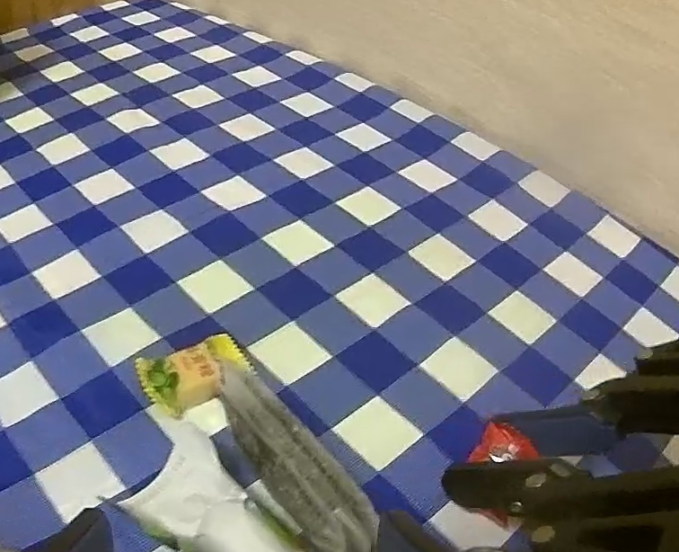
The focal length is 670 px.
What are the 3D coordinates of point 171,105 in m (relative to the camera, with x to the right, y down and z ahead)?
(-0.117, -0.124, 0.457)

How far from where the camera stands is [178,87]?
0.48 m

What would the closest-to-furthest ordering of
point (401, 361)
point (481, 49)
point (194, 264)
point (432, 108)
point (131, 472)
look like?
point (131, 472)
point (401, 361)
point (194, 264)
point (481, 49)
point (432, 108)

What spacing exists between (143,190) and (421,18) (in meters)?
0.23

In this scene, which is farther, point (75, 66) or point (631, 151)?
point (75, 66)

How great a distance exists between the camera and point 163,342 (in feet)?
0.97

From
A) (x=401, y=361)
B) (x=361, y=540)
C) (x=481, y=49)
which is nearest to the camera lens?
(x=361, y=540)

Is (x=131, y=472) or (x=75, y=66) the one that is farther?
(x=75, y=66)

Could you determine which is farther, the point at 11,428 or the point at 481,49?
the point at 481,49

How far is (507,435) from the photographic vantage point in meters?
0.24

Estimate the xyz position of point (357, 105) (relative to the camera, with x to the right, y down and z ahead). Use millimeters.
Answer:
(15, -125, 480)

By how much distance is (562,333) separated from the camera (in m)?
0.33

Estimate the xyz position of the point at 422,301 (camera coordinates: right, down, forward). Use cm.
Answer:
(4.2, 1.2, 33.6)

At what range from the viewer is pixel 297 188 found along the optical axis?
1.302 feet

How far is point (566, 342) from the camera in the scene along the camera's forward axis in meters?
0.33

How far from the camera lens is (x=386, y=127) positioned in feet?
1.52

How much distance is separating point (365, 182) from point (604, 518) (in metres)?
0.28

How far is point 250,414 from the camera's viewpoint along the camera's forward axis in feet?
0.74

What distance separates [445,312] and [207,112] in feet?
0.75

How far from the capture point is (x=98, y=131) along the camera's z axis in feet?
1.40

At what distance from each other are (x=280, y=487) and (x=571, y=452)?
108 millimetres

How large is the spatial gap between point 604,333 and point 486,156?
0.511ft

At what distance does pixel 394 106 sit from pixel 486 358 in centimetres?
23.3
